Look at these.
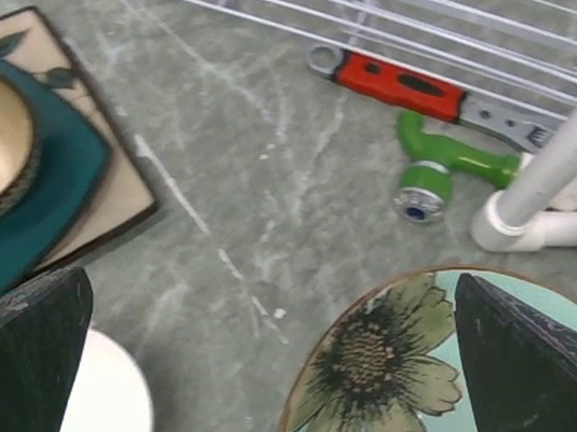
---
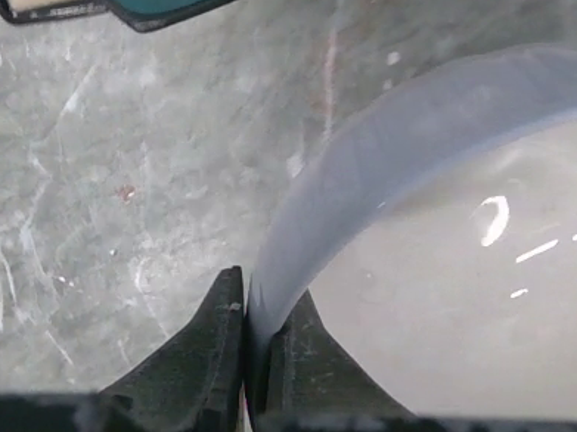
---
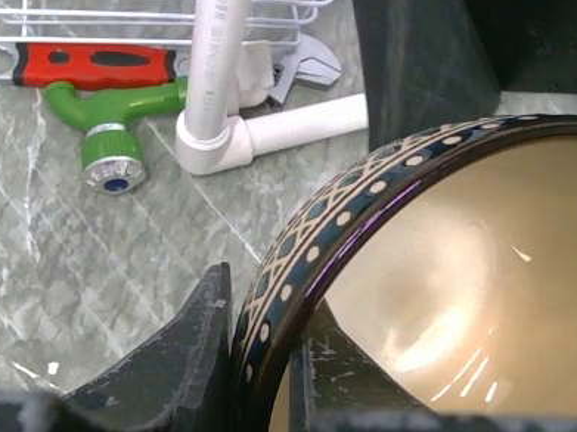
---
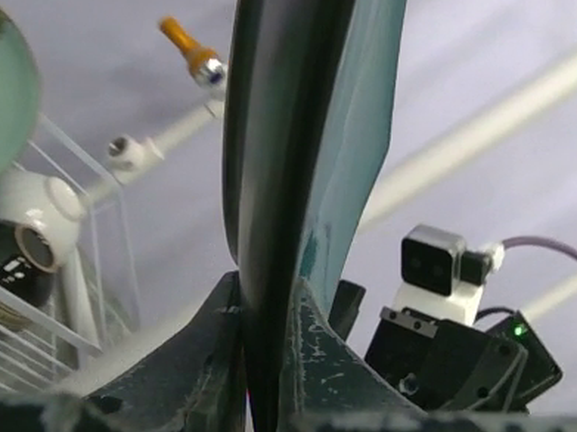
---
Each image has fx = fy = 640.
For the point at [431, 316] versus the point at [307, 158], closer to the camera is the point at [307, 158].
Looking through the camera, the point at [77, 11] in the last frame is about 85.1 centimetres away.
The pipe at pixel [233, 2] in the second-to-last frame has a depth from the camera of 28.8 centimetres.
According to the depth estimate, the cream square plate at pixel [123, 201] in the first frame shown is 44.8 centimetres from the camera.
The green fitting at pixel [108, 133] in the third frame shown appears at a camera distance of 39.8 centimetres.
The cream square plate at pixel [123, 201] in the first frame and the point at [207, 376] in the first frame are 13.5 centimetres apart.
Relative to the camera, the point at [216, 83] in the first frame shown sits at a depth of 51.0 centimetres.
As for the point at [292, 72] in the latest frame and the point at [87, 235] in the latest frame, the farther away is the point at [87, 235] in the latest frame.
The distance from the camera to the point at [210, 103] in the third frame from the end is 24.3 centimetres.
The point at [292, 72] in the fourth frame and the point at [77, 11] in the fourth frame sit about 85.3 centimetres from each other.
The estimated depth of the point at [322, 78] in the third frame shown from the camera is 47.6 centimetres.
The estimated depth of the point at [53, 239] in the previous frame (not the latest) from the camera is 40.1 centimetres.
